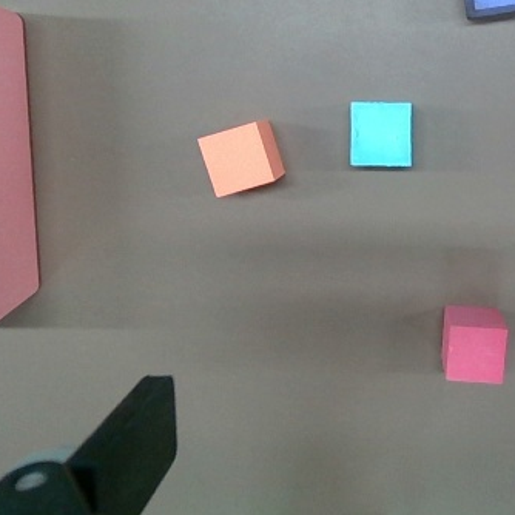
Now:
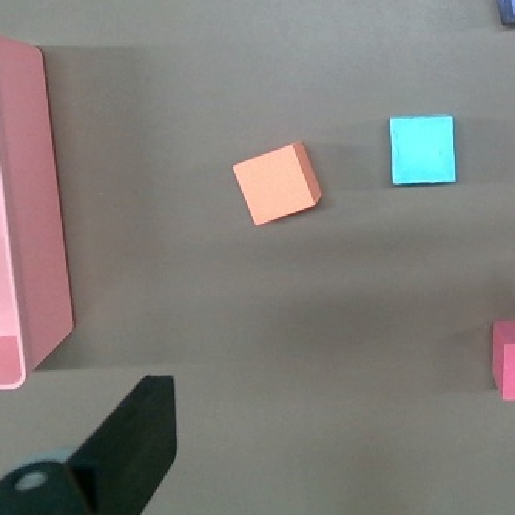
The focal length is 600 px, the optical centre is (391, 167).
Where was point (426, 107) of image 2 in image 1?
[388, 93]
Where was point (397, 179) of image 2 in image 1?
[354, 161]
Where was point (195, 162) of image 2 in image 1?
[164, 135]
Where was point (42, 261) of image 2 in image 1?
[10, 220]
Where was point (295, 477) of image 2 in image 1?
[245, 445]
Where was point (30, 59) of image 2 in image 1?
[9, 25]
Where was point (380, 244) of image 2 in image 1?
[338, 224]
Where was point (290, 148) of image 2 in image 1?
[254, 125]
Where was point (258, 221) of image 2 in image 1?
[219, 193]
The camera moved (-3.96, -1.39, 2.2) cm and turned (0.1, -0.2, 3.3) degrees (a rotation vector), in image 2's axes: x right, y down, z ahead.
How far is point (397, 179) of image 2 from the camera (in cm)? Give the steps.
Same point in image 1: (354, 161)
Lens distortion: small
Without the rotation = (354, 161) rotated by (-0.1, 0.2, -3.3) degrees = (356, 164)
Shift in x = 356 − 397 = -41 px
Pixels from centre = 356 − 391 = -35 px
Depth = (focal length × move right − pixels from centre × move ahead) ÷ shift = (600 × (-3.96) − (-35) × 2.2) ÷ (-41) = (-2376 − (-77)) ÷ (-41) = -2299 ÷ (-41) = 56.1 cm
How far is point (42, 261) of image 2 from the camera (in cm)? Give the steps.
Same point in image 1: (10, 220)
Lens distortion: too large to triangulate
Depth by eye ≈ 56.7 cm
